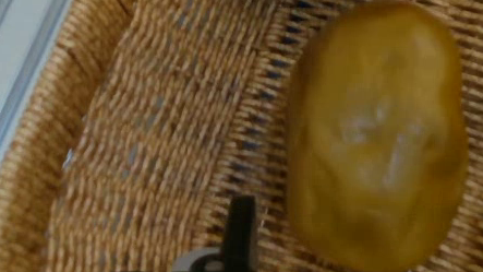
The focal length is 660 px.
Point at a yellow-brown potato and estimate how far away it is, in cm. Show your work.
Position in the image: (377, 141)
Edge pixels: (288, 137), (466, 137)
Apparent size = 466 - 288 = 178 px
Actual size ≈ 5.7 cm
Depth = focal length × actual size / apparent size = 660 × 5.7 / 178 = 21.1 cm
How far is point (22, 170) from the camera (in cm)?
20.5
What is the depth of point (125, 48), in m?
0.24
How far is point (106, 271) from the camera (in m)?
0.23
